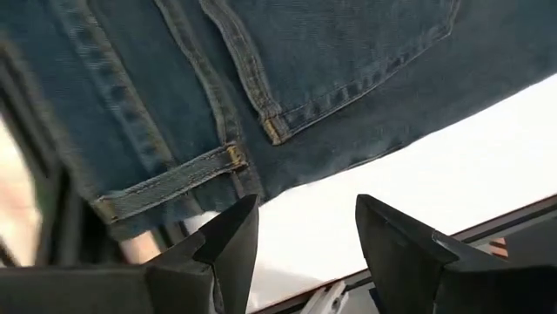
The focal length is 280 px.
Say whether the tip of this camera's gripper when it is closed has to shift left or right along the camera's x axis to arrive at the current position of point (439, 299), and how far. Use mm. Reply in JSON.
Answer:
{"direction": "right", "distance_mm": 23}

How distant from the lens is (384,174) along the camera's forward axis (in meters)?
0.234

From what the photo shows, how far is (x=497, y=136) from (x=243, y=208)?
248 millimetres

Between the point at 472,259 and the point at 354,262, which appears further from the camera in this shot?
the point at 354,262

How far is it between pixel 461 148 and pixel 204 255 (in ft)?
0.808

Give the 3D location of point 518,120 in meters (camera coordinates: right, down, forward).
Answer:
(0.202, -0.033, 0.237)

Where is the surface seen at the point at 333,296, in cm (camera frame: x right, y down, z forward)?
(4.6, 11.9, 24.5)

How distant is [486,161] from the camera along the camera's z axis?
24.2 cm

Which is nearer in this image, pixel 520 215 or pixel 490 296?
pixel 490 296

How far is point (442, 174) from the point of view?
0.241m

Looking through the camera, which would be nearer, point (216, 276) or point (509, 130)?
point (216, 276)

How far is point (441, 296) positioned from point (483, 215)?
0.247 meters

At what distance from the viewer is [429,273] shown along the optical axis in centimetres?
6.1

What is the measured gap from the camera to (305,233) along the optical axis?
0.237 metres

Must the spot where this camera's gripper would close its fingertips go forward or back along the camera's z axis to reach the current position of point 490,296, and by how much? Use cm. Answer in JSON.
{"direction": "back", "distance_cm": 6.4}

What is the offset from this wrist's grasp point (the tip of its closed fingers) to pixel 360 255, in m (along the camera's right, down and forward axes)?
(0.061, 0.066, 0.140)

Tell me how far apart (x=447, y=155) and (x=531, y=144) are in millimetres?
78

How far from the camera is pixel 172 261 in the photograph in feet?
0.196

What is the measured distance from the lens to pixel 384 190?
9.36 inches

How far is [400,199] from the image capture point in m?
0.241

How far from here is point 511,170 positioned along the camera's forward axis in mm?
246

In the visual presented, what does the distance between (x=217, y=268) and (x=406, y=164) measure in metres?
0.212

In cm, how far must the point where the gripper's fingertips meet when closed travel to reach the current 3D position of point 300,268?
15.5

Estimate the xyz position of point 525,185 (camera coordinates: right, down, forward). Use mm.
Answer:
(220, 23, 251)
